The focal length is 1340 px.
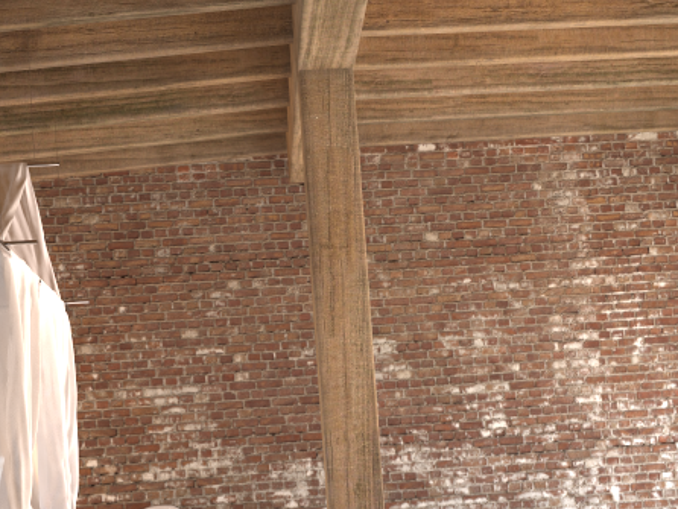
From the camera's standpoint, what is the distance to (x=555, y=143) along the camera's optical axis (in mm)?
10013

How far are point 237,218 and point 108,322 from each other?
46.7 inches

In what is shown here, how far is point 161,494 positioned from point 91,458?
1.82ft

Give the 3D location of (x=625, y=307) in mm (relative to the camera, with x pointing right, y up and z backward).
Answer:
(2110, -389, -9823)

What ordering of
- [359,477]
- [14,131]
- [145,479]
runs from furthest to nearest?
[145,479], [14,131], [359,477]

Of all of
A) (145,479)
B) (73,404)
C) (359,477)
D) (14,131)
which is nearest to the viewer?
(359,477)

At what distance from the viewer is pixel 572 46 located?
8.23 m

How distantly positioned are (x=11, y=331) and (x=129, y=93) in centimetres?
291

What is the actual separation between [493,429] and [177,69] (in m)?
3.47

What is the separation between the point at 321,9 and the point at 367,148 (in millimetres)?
3531

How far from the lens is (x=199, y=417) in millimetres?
9513

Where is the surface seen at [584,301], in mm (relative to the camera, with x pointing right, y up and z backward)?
(1803, -345, -9814)

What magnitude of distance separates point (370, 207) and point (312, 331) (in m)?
1.00

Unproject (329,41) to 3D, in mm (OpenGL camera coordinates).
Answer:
(-50, 1047, -6869)

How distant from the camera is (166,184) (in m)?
9.81

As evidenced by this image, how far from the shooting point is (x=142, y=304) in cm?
964

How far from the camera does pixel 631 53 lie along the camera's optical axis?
27.1 ft

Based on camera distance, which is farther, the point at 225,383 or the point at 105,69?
the point at 225,383

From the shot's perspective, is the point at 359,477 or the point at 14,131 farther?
the point at 14,131

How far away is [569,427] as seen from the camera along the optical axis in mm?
9633

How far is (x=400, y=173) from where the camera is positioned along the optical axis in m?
9.92

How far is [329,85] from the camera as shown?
727cm

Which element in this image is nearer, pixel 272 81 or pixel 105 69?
pixel 105 69
